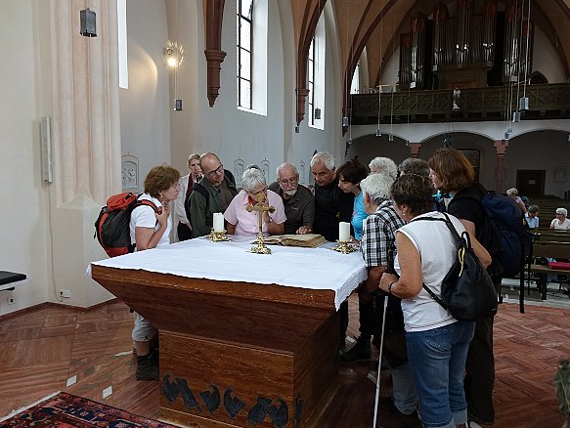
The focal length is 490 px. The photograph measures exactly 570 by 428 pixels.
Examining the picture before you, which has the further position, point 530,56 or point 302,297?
point 530,56

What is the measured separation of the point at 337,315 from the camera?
3809 millimetres

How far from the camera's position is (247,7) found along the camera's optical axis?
450 inches

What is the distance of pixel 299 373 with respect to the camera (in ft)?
9.46

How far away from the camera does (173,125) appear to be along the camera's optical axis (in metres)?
8.89

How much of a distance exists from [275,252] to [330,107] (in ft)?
48.2

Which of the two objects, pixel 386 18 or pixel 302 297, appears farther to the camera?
pixel 386 18

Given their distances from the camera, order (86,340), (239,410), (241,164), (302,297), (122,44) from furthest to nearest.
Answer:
(241,164)
(122,44)
(86,340)
(239,410)
(302,297)

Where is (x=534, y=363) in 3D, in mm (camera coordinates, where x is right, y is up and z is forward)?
(2169, -1306, 4254)

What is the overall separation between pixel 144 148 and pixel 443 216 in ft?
21.9

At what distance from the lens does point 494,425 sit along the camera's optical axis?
3.20m

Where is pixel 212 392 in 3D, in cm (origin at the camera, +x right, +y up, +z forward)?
(-44, -110, 301)

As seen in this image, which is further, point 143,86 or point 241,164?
point 241,164

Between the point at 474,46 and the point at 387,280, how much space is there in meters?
19.0

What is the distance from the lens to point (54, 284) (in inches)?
229

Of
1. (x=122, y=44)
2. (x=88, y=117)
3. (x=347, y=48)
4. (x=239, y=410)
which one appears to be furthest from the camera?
(x=347, y=48)

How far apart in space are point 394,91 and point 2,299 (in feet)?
54.3

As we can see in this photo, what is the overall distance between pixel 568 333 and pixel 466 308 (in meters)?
3.51

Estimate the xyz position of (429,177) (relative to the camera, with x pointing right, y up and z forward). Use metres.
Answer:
(0.93, 0.24, 3.15)

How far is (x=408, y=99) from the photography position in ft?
59.0

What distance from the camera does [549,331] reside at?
5123 millimetres

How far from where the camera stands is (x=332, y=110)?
17641 millimetres

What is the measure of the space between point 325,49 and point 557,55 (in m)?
9.61
